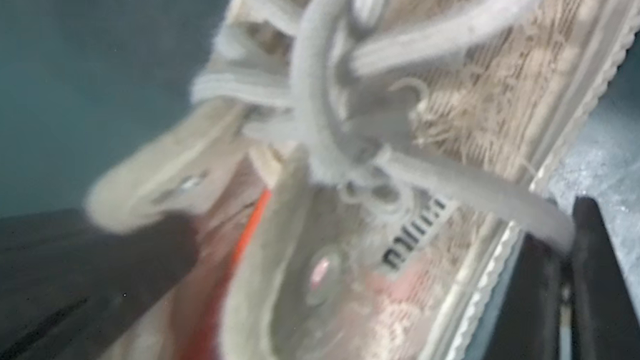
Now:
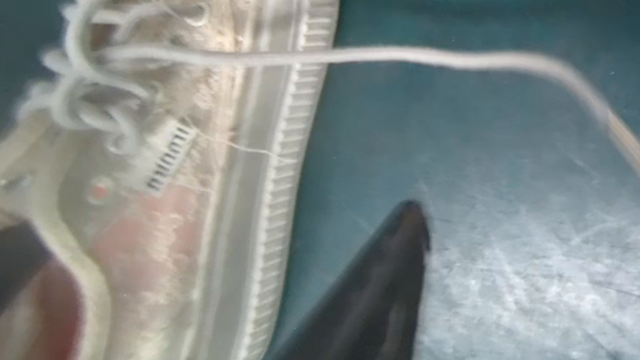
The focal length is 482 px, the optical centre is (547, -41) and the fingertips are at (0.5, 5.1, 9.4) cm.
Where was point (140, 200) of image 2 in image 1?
[368, 280]
